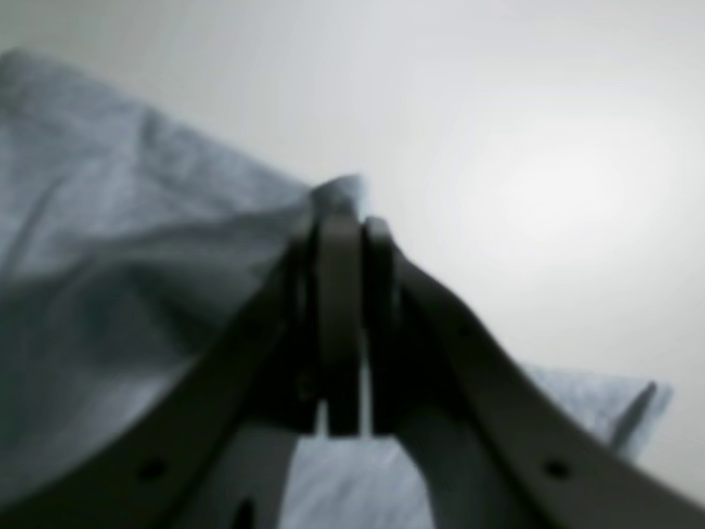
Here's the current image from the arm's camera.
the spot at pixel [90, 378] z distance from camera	16.0 cm
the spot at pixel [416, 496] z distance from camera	20.5 cm
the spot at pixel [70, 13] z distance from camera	17.1 cm
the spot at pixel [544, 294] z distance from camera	22.5 cm
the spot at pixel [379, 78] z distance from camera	20.0 cm
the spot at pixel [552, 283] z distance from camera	22.5 cm
